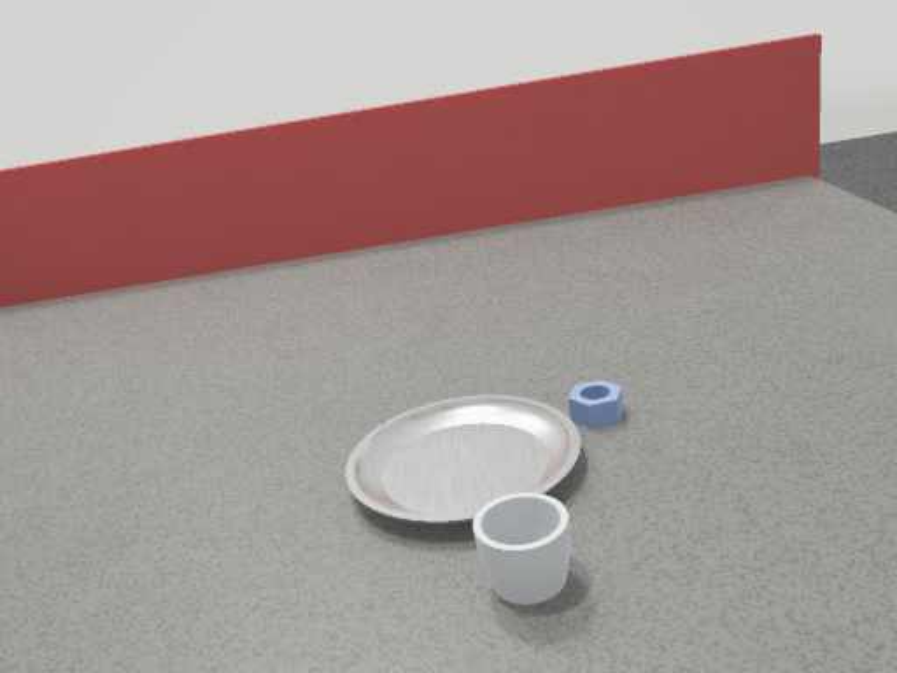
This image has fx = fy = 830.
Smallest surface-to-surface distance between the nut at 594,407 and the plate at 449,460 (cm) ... 1.1 centimetres
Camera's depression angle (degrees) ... 22°
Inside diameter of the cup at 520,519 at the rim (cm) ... 3.9 centimetres
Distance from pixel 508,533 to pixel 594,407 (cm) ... 13.9 centimetres
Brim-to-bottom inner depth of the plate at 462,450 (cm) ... 1.0 centimetres
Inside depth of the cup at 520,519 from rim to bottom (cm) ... 3.0 centimetres
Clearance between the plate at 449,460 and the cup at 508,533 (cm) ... 2.0 centimetres
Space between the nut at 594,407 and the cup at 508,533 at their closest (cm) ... 12.8 centimetres
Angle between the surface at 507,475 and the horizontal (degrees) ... 0°
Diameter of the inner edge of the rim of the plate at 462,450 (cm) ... 13.8 centimetres
